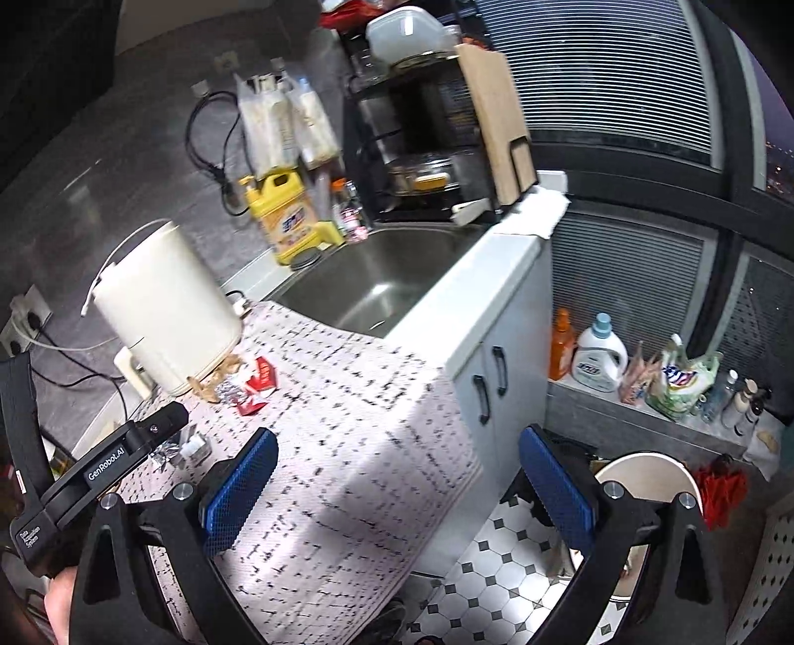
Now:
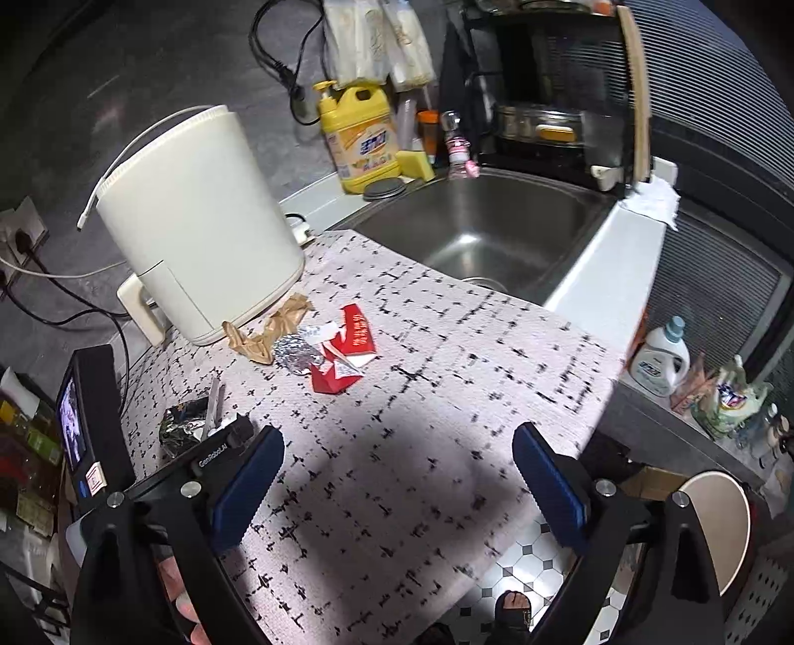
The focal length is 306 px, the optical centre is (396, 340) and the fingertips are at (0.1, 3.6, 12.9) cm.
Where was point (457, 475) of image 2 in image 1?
[308, 455]
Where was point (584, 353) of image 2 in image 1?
[406, 367]
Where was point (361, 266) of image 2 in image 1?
[276, 328]
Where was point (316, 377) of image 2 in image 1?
[241, 406]
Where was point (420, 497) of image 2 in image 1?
[288, 470]
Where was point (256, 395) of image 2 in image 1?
[210, 423]
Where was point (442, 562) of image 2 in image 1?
[308, 520]
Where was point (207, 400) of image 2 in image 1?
[181, 432]
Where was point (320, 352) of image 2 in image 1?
[242, 389]
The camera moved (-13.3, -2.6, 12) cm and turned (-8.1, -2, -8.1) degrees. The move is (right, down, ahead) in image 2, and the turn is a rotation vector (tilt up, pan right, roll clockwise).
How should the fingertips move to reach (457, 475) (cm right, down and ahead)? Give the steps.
In image 1: (308, 455)
Lens distortion: too large to triangulate
Estimated depth: about 18.5 cm
Right of the camera: about 4.0 cm
Down from the camera: about 8.9 cm
Offset = (right, down, depth) - fingertips = (4.0, 8.9, 18.5) - (0.1, 3.6, 12.9) = (3.9, 5.3, 5.6) cm
Between the fingers? no
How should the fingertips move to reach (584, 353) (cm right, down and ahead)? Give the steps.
In image 1: (406, 367)
Lens distortion: too large to triangulate
Estimated depth: about 21.5 cm
Right of the camera: about 15.3 cm
Down from the camera: about 1.1 cm
Offset = (right, down, depth) - fingertips = (15.3, 1.1, 21.5) - (0.1, 3.6, 12.9) = (15.2, -2.5, 8.6) cm
Between the fingers? no
